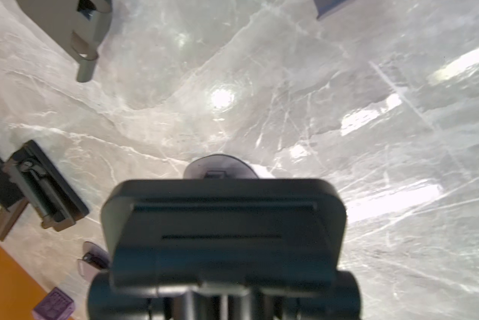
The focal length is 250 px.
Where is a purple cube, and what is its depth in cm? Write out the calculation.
Pixel: (53, 310)
Edge pixels: (42, 299), (66, 319)
Size in pixels = sqrt((66 - 42)**2 + (319 - 299)**2) = 31 px
Physical size ~ 6.7 cm
Depth = focal length * physical size / size in pixels = 250 * 6.7 / 31 = 54.0 cm
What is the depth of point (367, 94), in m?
0.148
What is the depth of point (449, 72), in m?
0.128
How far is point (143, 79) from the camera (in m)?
0.210
